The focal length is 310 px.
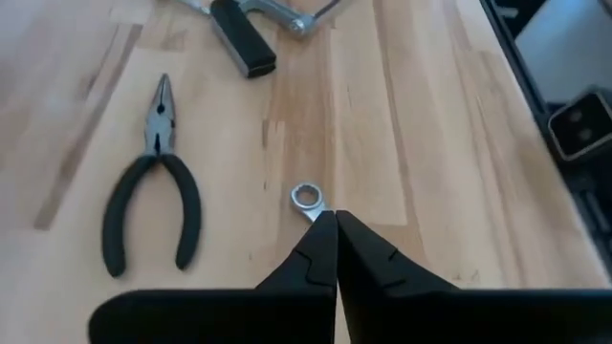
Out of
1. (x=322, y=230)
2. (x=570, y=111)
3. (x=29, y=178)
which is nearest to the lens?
(x=322, y=230)

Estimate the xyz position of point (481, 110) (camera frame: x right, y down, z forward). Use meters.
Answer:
(0.159, -0.060, 0.283)

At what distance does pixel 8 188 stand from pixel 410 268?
241mm

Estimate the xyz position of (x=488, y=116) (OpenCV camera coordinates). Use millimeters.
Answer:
(164, -54, 280)

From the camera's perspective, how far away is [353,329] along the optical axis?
0.079 m

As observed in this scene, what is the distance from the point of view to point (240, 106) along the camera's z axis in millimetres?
246

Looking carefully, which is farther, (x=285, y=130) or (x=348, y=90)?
(x=348, y=90)

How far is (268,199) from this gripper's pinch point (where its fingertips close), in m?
0.106

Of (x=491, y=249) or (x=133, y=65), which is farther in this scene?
(x=133, y=65)

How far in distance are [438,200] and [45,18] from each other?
0.363m

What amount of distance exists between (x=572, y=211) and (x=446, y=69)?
165mm

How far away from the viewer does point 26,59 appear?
0.241m

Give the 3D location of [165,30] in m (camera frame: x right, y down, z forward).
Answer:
(-0.131, -0.133, 0.281)

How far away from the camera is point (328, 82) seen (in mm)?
274

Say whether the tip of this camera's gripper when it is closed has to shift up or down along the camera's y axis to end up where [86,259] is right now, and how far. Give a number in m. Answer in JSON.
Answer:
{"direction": "down", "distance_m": 0.029}

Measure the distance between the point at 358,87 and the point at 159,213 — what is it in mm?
191

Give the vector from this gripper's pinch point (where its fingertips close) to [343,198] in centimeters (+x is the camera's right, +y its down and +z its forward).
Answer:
(1.4, -0.3, 10.7)

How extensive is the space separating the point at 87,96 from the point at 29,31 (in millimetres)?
94

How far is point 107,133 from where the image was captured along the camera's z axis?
218 millimetres

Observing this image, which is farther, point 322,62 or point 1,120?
point 322,62

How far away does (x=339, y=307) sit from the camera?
0.178 metres

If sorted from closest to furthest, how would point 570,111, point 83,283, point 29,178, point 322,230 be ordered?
point 322,230 < point 83,283 < point 29,178 < point 570,111

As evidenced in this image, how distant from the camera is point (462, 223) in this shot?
21.9cm

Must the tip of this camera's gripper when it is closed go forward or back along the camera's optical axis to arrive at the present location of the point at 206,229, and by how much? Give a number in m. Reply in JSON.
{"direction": "forward", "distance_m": 0.082}

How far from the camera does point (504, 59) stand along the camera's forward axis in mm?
330

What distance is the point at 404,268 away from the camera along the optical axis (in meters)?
0.066

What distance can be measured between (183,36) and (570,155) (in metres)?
0.344
